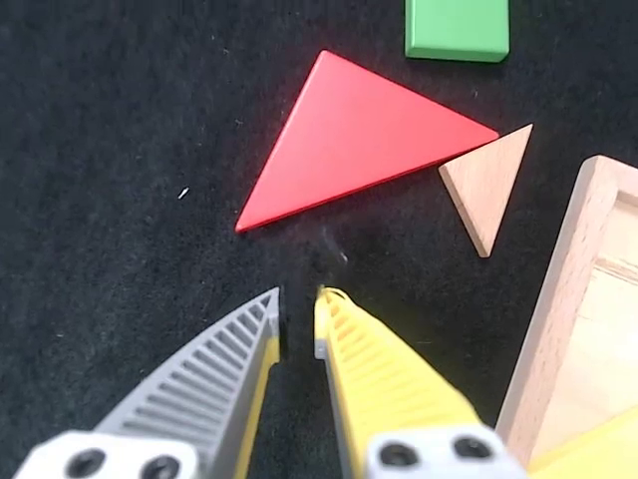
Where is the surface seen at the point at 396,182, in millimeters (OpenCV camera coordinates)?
(30, -18, 156)

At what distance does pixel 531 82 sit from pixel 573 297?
7.7 centimetres

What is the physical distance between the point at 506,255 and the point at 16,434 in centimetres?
17.1

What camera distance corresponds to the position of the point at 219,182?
0.503 feet

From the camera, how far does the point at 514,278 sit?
0.16m

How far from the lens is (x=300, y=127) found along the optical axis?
0.15 m

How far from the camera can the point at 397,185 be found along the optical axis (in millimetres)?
156

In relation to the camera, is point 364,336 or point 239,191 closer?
point 364,336

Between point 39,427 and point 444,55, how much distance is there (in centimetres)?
18.2

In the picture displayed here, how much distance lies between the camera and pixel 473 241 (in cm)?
15.6

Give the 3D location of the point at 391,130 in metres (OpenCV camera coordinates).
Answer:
(0.027, -0.034, 0.148)

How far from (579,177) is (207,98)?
0.13 meters

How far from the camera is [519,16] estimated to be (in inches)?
6.49

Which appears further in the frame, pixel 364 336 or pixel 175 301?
pixel 175 301

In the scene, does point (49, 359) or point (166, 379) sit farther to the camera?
point (49, 359)

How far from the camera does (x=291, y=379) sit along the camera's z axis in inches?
5.88

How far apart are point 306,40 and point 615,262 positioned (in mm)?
133

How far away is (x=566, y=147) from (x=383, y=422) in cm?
12.8

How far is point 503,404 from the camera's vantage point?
152mm

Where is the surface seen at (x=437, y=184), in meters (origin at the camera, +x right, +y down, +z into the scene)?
(0.044, -0.017, 0.157)

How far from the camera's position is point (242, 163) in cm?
15.4
